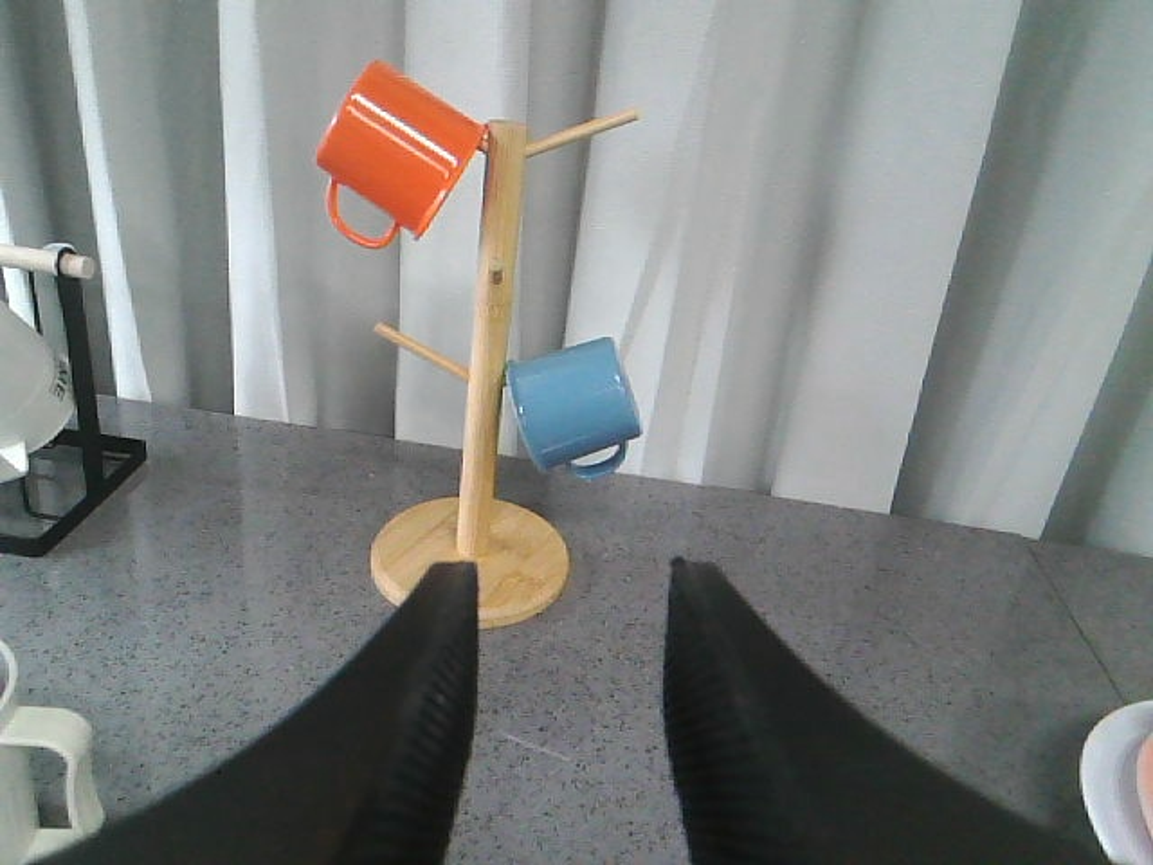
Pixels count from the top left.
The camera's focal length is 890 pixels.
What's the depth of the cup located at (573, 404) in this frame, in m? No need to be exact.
about 0.53 m
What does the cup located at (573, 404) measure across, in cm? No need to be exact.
about 7 cm
